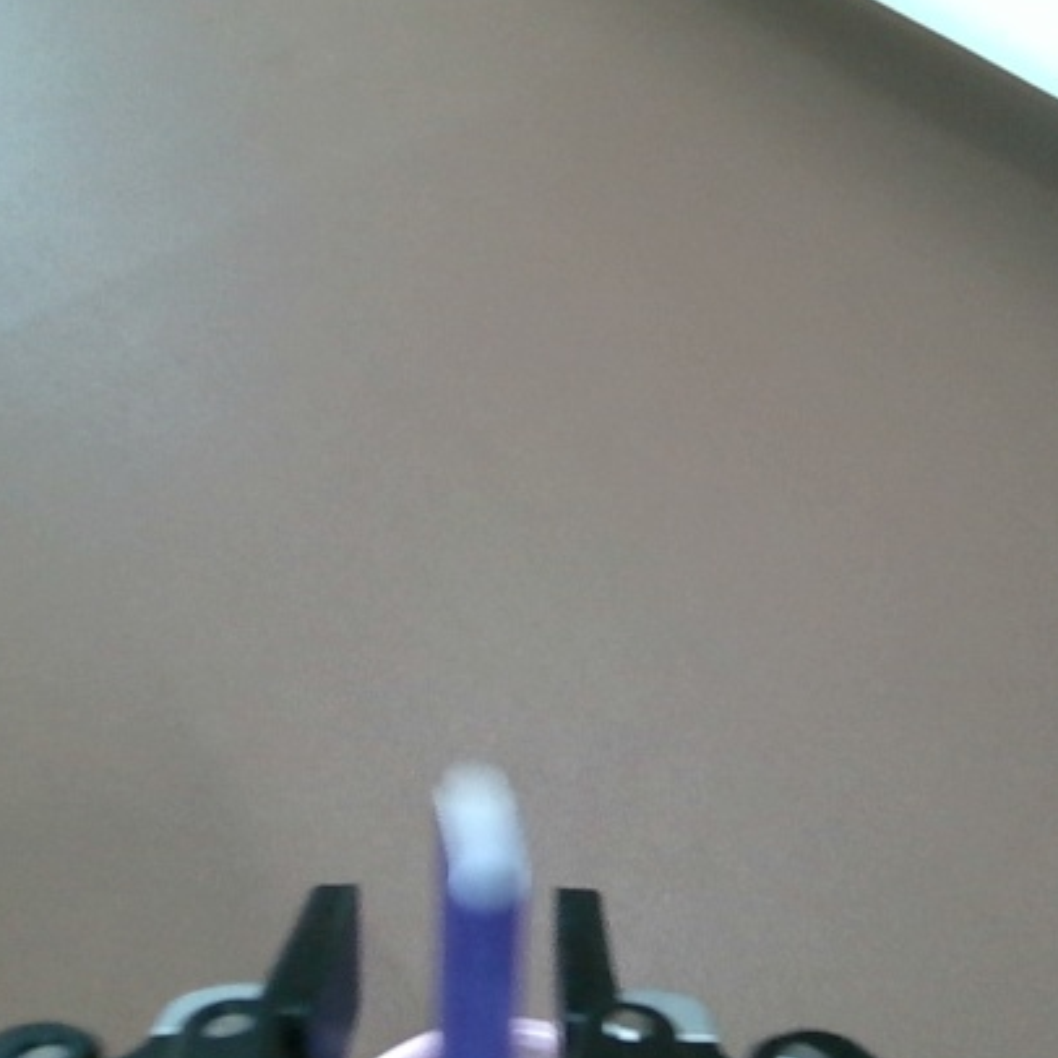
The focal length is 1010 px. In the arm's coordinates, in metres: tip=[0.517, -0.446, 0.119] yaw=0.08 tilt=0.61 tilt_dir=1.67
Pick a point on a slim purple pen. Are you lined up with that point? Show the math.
Slim purple pen: at (478, 1007)
Spot straight below the gripper: (452, 948)
Gap right in the image ~ 0.005 m
Gap up in the image ~ -0.010 m
Image right, in the arm's axes = (cos(yaw), sin(yaw)) = (cos(0.08), sin(0.08)) = (0.997, 0.080)
Image up, in the arm's axes = (-sin(yaw), cos(yaw)) = (-0.080, 0.997)
Move = gap right * image right + gap up * image up = 0.005 * (0.997, 0.080) + (-0.010) * (-0.080, 0.997) = (0.006, -0.010) m
New position = tip + move = (0.517, -0.446) + (0.006, -0.010) = (0.523, -0.456) m
Length of the move = sqrt(0.006**2 + (-0.010)**2) = 0.012 m
Lined up (within 0.02 m)? 0.012 < 0.02, so yes
